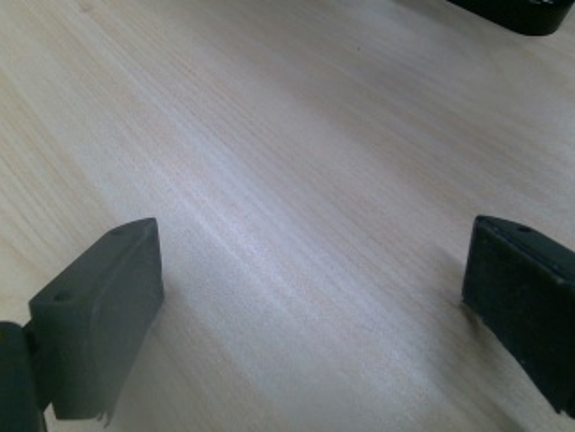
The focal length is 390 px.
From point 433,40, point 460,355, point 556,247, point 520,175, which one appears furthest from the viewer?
point 433,40

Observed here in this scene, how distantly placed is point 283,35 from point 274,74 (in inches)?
0.89

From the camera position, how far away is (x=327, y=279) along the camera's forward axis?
105 mm

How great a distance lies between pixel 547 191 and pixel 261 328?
9.4cm

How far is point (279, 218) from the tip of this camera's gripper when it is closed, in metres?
0.010

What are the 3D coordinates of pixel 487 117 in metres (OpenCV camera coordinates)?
(0.067, -0.033, 0.133)

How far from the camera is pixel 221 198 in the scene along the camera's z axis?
0.117m

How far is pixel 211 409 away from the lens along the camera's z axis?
0.295 ft

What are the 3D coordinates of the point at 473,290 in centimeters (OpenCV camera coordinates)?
(4.4, 1.8, 9.3)

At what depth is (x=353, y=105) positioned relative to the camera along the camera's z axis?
0.135 meters

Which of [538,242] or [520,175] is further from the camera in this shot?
[520,175]

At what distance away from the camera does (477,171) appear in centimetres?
12.2

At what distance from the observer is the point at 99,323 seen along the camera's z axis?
6.1cm

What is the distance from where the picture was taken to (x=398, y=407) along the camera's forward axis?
0.090 m

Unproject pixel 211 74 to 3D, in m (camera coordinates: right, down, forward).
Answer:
(-0.028, -0.052, 0.142)

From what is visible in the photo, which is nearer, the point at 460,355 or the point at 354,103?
the point at 460,355

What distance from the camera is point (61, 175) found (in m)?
0.121

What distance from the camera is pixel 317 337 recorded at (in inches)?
3.86

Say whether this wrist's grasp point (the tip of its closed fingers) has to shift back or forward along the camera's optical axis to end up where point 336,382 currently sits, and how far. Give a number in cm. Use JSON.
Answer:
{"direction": "back", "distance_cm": 2.0}

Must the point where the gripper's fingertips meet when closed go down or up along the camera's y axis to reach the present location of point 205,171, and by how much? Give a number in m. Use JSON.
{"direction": "up", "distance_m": 0.020}

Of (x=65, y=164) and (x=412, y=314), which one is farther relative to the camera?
(x=65, y=164)

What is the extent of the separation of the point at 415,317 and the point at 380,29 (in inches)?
4.46

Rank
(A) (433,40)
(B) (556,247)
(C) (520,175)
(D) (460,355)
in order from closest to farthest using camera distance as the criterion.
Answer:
(B) (556,247)
(D) (460,355)
(C) (520,175)
(A) (433,40)

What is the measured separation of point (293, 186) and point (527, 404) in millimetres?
80

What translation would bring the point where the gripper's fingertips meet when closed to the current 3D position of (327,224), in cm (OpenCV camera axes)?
(0.6, -0.4, 0.1)

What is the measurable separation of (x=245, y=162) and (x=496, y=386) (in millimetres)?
90
